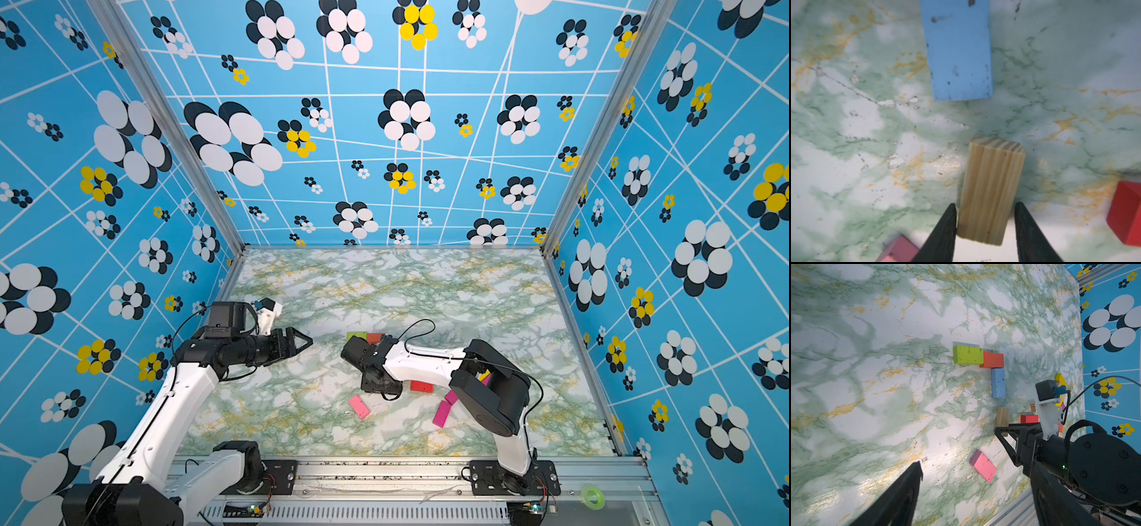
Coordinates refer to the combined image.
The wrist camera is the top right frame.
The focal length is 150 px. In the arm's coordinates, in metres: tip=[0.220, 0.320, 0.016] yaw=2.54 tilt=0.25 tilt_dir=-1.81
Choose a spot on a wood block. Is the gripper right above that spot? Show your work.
Wood block: at (992, 176)
Where the gripper would land: (982, 211)
Gap right in the picture ≈ 0.006 m
Gap up in the picture ≈ 0.030 m
Picture right, in the arm's axes = (cos(yaw), sin(yaw)) = (cos(2.54), sin(2.54)) = (-0.824, 0.566)
Picture up, in the arm's axes = (-sin(yaw), cos(yaw)) = (-0.566, -0.824)
Move = gap right × picture right + gap up × picture up = 0.006 × (-0.824, 0.566) + 0.030 × (-0.566, -0.824) = (-0.022, -0.021) m
Target = tip + move = (0.220, 0.320) + (-0.022, -0.021) = (0.198, 0.299) m
Distance to move = √((-0.022)² + (-0.021)²) = 0.030 m
Lined up (within 0.02 m)? 0.030 ≥ 0.02, so no
